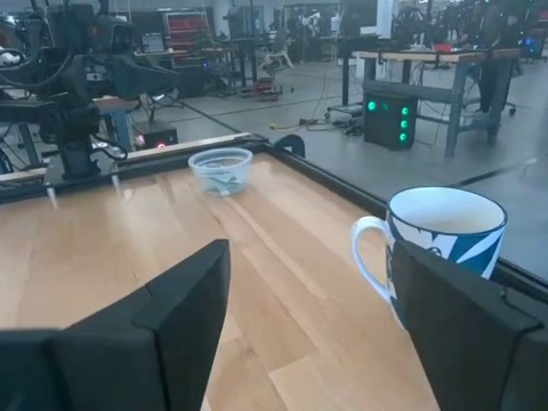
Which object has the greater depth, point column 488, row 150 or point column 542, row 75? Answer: point column 542, row 75
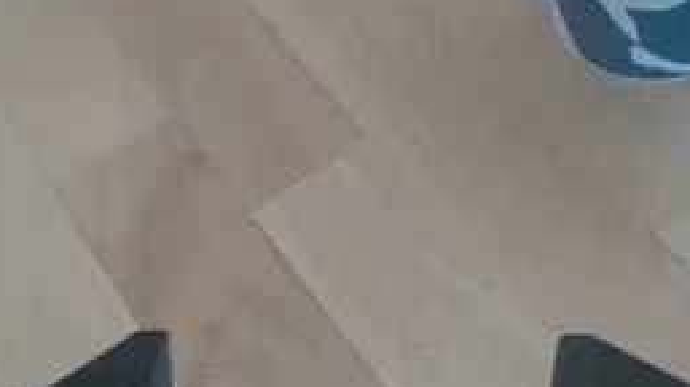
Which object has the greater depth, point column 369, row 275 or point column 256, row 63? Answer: point column 256, row 63
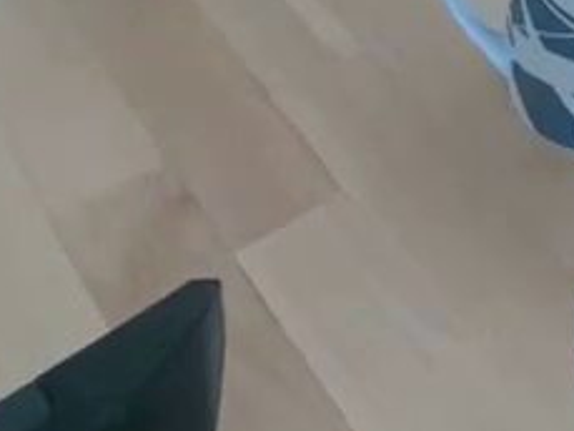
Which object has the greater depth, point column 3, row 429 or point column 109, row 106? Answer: point column 109, row 106
